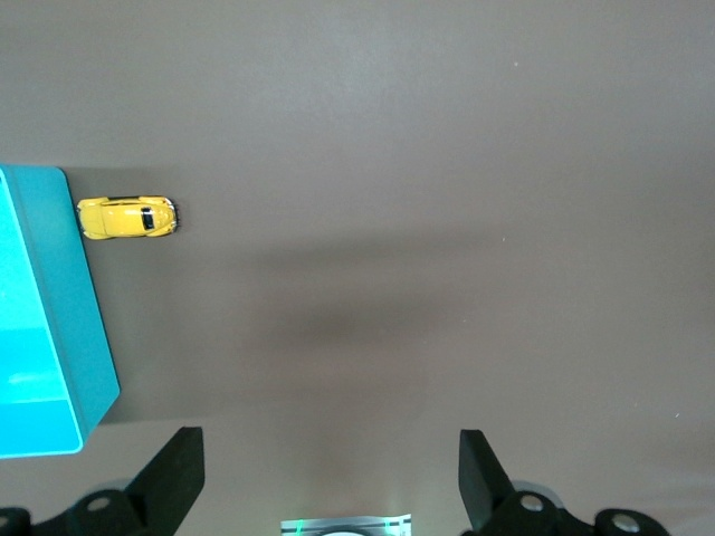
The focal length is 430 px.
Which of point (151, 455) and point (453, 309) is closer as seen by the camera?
point (453, 309)

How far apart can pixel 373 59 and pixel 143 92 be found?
10.05 inches

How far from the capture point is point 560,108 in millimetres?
482

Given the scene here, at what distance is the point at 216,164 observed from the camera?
497mm

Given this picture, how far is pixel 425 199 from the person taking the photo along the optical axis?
511 millimetres

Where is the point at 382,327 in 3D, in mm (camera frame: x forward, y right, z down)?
(560, 28, 71)

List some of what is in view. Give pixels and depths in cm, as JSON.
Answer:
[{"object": "bin wall", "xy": [68, 313], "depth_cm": 47.7}, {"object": "car", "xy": [129, 218], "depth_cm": 49.0}]

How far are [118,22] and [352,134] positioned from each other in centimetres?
27.0

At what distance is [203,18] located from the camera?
1.482 feet

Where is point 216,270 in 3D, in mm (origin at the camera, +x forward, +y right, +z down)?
(535, -179, -3)

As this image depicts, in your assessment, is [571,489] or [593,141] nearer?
[593,141]

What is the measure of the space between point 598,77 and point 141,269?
578mm

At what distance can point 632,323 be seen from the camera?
56.2 centimetres

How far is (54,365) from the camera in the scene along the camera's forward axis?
0.555 m

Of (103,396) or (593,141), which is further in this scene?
(103,396)

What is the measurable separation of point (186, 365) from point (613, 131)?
60.0cm

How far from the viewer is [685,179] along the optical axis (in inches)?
19.97

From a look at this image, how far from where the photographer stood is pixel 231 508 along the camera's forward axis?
64.6cm
